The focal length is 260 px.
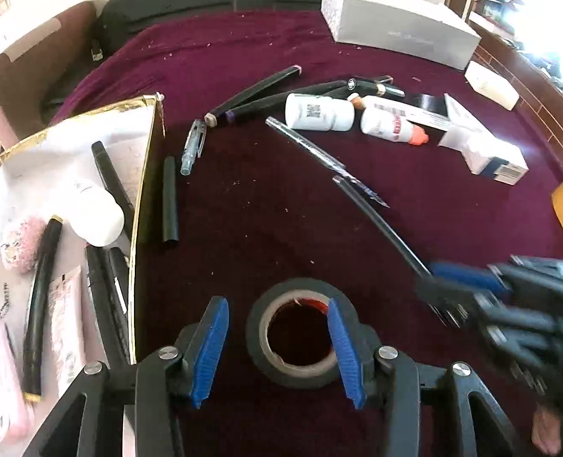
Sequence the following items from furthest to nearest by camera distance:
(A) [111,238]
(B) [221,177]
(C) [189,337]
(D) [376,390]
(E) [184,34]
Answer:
1. (E) [184,34]
2. (B) [221,177]
3. (A) [111,238]
4. (C) [189,337]
5. (D) [376,390]

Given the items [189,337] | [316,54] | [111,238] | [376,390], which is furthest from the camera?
[316,54]

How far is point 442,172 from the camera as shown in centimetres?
21.3

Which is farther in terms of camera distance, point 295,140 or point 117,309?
point 295,140

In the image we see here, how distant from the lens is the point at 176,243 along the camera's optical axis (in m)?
0.168

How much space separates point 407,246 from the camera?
0.169m

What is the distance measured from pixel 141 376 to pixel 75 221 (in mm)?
129

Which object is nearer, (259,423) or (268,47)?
(259,423)

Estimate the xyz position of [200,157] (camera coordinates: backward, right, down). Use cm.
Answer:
(-20.9, -6.9, -6.1)

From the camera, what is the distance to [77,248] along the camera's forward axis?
15.2 cm

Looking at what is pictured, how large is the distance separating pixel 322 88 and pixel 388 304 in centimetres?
22.0

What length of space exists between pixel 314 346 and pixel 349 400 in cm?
4.0

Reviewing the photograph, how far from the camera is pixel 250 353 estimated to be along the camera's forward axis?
125 mm

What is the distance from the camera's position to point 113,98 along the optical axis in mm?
270

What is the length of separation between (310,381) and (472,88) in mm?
542

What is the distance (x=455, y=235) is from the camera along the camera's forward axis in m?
0.179

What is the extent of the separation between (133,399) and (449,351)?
0.590 feet

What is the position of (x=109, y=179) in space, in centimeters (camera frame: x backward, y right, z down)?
(-17.9, -14.2, -4.2)

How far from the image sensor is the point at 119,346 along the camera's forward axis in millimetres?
114

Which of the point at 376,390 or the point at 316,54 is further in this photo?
the point at 316,54

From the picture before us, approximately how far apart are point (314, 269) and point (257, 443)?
0.114 metres

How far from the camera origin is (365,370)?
6.9cm

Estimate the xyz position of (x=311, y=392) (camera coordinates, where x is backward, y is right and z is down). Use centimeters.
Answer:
(-12.5, 1.8, 9.2)
